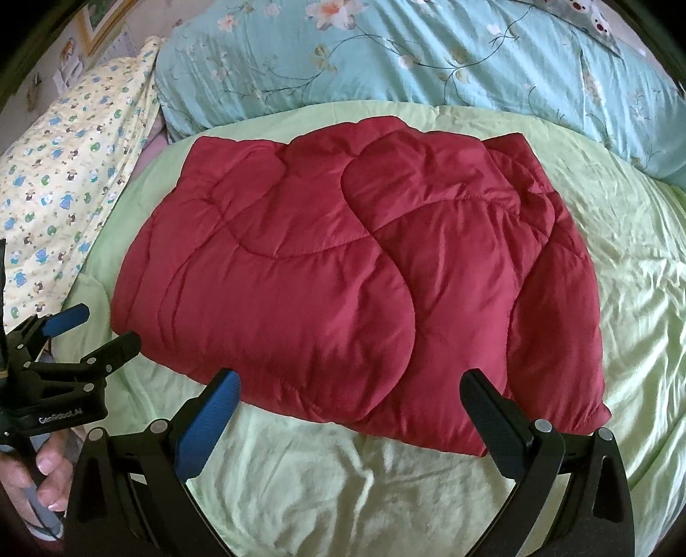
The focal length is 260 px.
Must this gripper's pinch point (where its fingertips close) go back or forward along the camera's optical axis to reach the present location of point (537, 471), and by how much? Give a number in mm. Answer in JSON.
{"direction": "back", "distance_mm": 88}

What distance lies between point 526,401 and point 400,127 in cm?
26.7

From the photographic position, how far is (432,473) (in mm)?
149

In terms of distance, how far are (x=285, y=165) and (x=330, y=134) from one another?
5.8 cm

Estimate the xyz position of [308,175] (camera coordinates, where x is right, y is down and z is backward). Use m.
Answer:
(-0.035, -0.100, -0.217)

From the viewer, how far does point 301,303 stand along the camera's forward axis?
158mm

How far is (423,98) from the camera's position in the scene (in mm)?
405

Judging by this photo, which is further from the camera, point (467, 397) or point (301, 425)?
point (301, 425)

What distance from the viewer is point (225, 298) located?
6.76 inches

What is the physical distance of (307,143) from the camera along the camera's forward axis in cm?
25.7

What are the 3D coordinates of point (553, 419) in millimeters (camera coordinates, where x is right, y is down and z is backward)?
(120, 76, -105)

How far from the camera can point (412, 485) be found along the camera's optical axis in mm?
148

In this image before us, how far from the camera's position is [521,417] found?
0.209 ft

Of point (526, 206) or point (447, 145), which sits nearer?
point (526, 206)

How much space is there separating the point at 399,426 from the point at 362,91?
1.830 feet

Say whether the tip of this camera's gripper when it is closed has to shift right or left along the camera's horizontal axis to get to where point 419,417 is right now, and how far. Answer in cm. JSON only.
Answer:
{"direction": "right", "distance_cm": 3.8}

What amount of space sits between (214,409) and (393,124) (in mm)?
286

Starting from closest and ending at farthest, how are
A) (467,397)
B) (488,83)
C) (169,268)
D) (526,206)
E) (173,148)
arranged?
(467,397)
(526,206)
(169,268)
(488,83)
(173,148)

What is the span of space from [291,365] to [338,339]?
0.105ft

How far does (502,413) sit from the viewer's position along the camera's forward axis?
0.224 feet

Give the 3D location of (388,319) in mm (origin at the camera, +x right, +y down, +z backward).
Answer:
(23, 17, -146)

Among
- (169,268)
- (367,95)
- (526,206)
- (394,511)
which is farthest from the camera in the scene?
(367,95)

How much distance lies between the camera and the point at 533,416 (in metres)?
0.11

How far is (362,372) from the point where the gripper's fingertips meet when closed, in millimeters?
15

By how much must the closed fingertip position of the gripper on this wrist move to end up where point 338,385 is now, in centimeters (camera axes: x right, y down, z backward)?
(-0.6, 1.7, -1.1)

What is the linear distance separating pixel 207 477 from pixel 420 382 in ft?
0.73

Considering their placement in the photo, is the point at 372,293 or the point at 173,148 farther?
the point at 173,148
